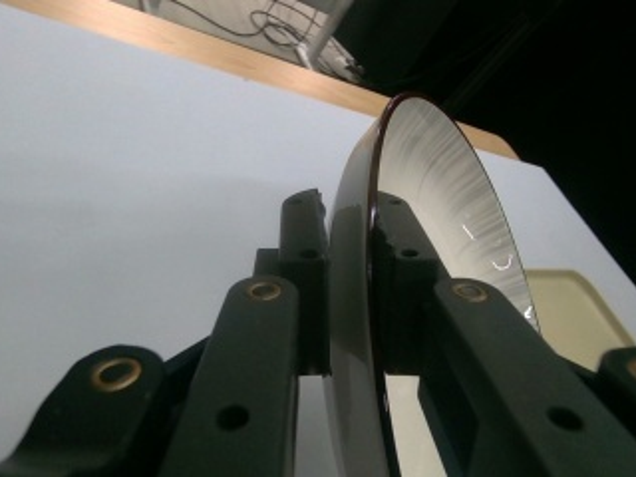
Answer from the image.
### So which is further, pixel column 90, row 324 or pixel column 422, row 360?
pixel column 90, row 324

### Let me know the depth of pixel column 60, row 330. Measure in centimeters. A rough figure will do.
19 cm

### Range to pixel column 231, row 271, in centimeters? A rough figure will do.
26 cm

